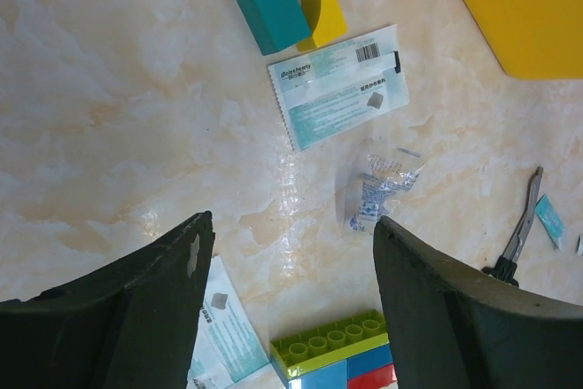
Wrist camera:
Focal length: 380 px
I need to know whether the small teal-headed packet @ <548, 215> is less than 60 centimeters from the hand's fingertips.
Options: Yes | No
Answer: Yes
